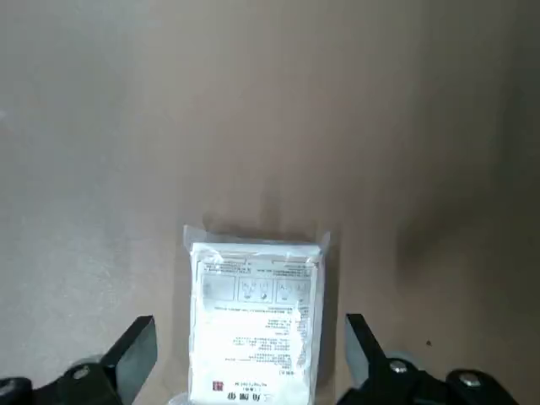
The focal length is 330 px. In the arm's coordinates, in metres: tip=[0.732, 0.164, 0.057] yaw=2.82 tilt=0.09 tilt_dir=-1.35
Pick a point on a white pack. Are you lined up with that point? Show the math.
White pack: at (257, 290)
Spot straight below the gripper: (258, 299)
Gap right in the picture ≈ 0.000 m
Gap up in the picture ≈ 0.004 m
Picture right, in the arm's axes = (cos(yaw), sin(yaw)) = (cos(2.82), sin(2.82)) = (-0.949, 0.316)
Picture up, in the arm's axes = (-sin(yaw), cos(yaw)) = (-0.316, -0.949)
Move = gap right × picture right + gap up × picture up = 0.000 × (-0.949, 0.316) + 0.004 × (-0.316, -0.949) = (-0.001, -0.004) m
Goal = tip + move = (0.732, 0.164) + (-0.001, -0.004) = (0.731, 0.160) m
Length of the move = √((-0.001)² + (-0.004)²) = 0.004 m
Lined up (within 0.02 m)? 0.004 < 0.02, so yes
